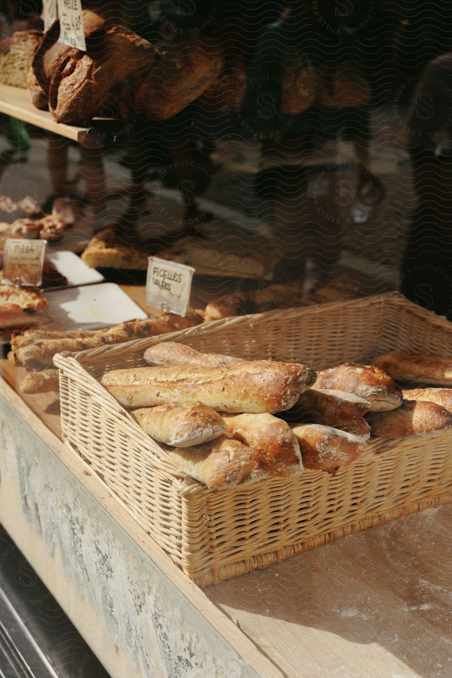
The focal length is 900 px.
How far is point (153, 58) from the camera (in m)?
1.571
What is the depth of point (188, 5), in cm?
159.4
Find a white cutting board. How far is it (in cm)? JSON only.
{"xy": [91, 307], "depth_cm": 192.2}
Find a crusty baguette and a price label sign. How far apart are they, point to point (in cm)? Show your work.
Crusty baguette: pixel (213, 386), depth ≈ 130.8 cm
Price label sign: pixel (168, 285), depth ≈ 177.7 cm
Difference in the image plane ≈ 19.7 cm
Depth difference = 177.7 - 130.8 = 46.9 cm
Total distance = √(difference in the image plane² + depth difference²) = √(19.7² + 46.9²) = 50.9 cm
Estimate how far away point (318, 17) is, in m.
1.606
